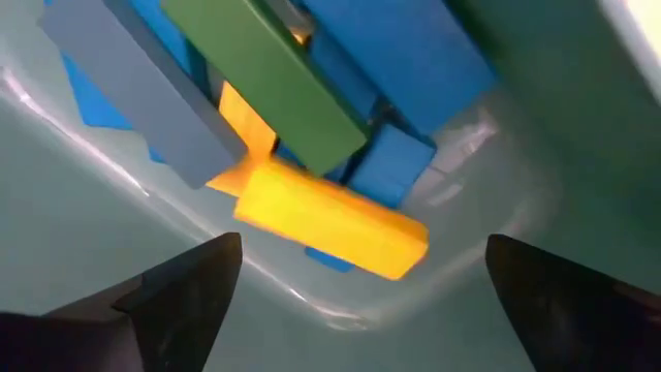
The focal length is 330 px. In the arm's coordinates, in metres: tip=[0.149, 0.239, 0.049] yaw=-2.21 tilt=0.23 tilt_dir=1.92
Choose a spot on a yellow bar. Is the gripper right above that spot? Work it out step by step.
Yellow bar: at (331, 218)
Spot straight below the gripper: (367, 206)
Gap right in the picture ≈ -0.013 m
Gap up in the picture ≈ -0.004 m
Picture right, in the arm's axes = (cos(yaw), sin(yaw)) = (cos(-2.21), sin(-2.21)) = (-0.597, -0.803)
Picture up, in the arm's axes = (-sin(yaw), cos(yaw)) = (0.803, -0.597)
Move = gap right · picture right + gap up · picture up = -0.013 · (-0.597, -0.803) + (-0.004) · (0.803, -0.597) = (0.005, 0.013) m
New position = tip + move = (0.149, 0.239) + (0.005, 0.013) = (0.154, 0.252) m
Distance to move = √(0.005² + 0.013²) = 0.014 m
Lined up (within 0.02 m)? 0.014 < 0.02, so yes
